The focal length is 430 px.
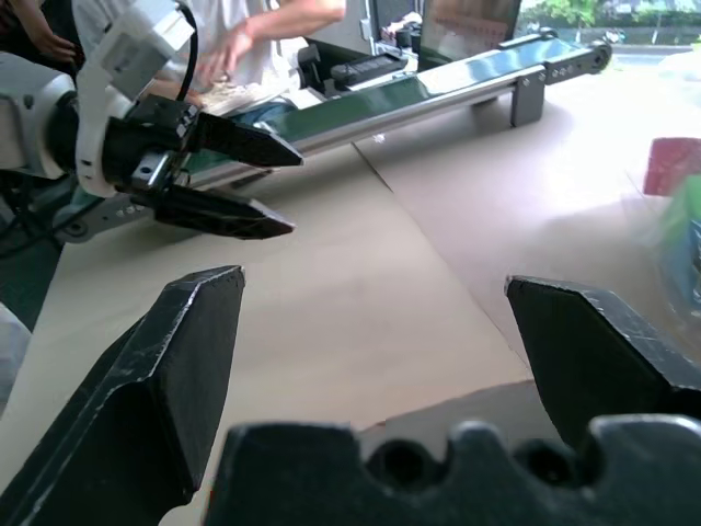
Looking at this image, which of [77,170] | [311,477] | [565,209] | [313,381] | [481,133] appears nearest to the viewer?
[311,477]

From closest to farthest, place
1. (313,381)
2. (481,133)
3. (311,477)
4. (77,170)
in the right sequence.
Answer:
(311,477)
(77,170)
(313,381)
(481,133)

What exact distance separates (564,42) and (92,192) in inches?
23.62

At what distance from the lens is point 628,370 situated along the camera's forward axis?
64 millimetres

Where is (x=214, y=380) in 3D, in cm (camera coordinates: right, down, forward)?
(-2.5, 2.2, 8.0)

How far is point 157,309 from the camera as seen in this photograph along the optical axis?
0.070 meters

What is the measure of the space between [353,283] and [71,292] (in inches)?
12.12

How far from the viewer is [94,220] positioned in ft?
1.439

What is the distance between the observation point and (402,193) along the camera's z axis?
0.492m

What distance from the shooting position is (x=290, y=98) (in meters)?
0.967

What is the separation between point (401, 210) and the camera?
46.9 centimetres

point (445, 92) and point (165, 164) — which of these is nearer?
point (165, 164)

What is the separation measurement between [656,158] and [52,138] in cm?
44.5

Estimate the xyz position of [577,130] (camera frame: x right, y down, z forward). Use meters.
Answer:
(0.284, -0.160, 0.526)

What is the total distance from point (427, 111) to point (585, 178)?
0.189 meters

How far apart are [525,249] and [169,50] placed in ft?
1.046

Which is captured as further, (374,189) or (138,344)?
(374,189)

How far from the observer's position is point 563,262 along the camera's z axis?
367mm

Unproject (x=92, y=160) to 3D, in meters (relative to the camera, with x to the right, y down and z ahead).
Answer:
(-0.143, -0.057, 0.240)

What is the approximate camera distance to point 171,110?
0.257m

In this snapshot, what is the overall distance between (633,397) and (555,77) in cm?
57.2

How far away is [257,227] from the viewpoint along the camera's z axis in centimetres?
27.2

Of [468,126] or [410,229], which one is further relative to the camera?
[468,126]
